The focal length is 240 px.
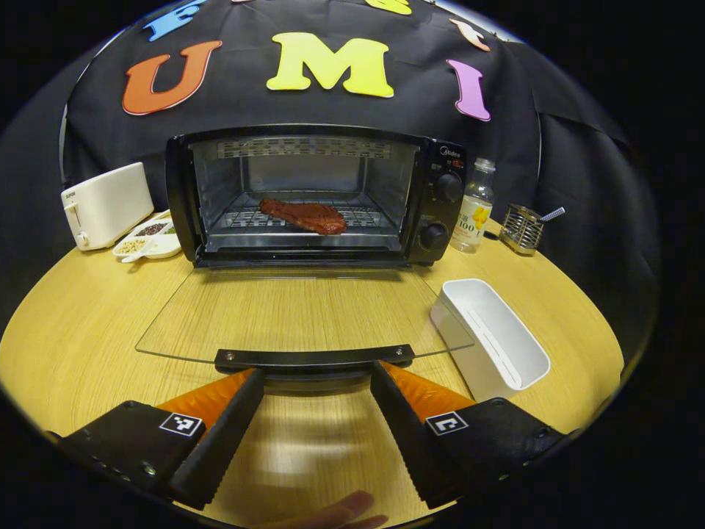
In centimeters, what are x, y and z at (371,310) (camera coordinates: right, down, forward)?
(2.2, 5.5, 24.6)

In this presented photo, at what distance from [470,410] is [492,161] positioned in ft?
2.812

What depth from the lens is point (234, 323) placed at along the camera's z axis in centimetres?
20.3

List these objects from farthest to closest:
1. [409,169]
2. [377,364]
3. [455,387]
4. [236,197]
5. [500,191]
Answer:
[500,191], [236,197], [409,169], [455,387], [377,364]

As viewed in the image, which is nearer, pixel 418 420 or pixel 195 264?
pixel 418 420

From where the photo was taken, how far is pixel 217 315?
20.8cm

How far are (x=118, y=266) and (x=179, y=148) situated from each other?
269 mm

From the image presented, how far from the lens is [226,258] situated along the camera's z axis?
0.805 ft

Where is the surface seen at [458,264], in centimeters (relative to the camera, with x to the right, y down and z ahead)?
(17.1, 0.0, 35.1)

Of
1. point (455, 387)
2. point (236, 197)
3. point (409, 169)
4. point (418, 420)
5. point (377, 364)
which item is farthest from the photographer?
point (236, 197)

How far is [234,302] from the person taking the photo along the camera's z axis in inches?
9.04

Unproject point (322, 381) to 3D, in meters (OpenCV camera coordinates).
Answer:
(-0.018, 0.088, 0.138)

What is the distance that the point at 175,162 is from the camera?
16.6 centimetres

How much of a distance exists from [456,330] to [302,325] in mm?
146

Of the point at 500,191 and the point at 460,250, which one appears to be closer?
the point at 460,250

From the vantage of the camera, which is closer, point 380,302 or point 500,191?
point 380,302

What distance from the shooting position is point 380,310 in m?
0.248

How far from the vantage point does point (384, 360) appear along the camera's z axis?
149 millimetres

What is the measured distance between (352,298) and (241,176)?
1.130 ft

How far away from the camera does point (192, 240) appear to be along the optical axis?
0.731 ft

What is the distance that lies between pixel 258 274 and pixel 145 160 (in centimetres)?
53.7

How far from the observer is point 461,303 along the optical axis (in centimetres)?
24.8

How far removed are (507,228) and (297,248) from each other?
45.7 centimetres
